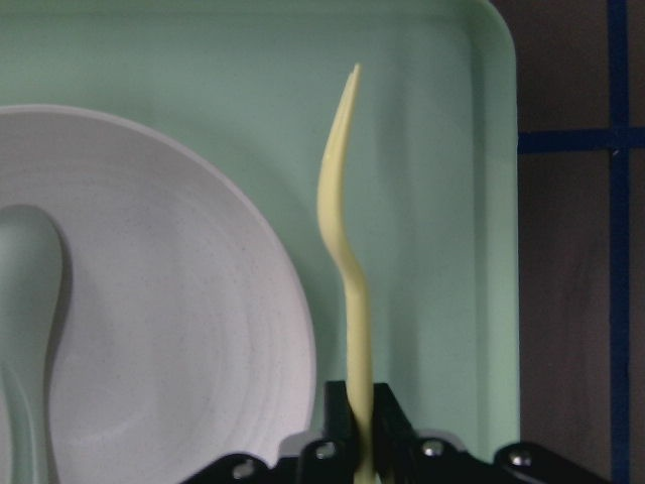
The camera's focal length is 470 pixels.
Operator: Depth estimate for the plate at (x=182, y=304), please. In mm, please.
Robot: 194 millimeters.
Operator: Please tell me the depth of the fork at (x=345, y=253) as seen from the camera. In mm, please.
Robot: 156 millimeters.
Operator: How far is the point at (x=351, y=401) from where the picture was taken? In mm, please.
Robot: 145 millimeters.
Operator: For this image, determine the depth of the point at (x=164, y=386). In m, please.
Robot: 0.195 meters.
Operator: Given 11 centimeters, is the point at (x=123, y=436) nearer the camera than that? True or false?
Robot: False.
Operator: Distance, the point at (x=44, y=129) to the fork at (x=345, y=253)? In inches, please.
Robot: 4.6 inches.
